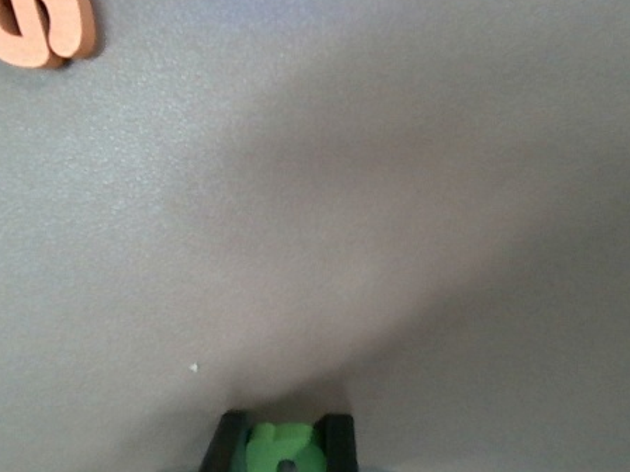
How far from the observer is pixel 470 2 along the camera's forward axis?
13.3 centimetres

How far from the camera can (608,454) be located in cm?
15.4

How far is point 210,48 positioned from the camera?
0.138 m

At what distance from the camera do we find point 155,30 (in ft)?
0.451

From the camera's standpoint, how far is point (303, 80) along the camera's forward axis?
0.453 feet

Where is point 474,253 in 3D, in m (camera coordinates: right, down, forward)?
(0.043, 0.005, 0.144)

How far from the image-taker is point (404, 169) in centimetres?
14.1

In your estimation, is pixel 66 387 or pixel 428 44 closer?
pixel 428 44

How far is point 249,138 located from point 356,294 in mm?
50

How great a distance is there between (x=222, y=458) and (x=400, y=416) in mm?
52

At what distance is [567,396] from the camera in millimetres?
151

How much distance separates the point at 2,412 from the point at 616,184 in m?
0.183

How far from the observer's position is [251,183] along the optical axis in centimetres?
14.3

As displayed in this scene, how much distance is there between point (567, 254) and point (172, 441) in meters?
0.124

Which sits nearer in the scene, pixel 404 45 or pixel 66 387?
pixel 404 45

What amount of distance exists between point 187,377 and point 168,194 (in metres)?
0.052

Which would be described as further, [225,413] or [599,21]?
[225,413]

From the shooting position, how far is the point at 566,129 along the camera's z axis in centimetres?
13.8

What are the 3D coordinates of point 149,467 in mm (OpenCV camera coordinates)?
(-49, 69, 160)

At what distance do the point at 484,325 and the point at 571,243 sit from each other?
3.2 cm

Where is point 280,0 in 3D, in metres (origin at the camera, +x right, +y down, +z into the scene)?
(-0.008, -0.058, 0.135)
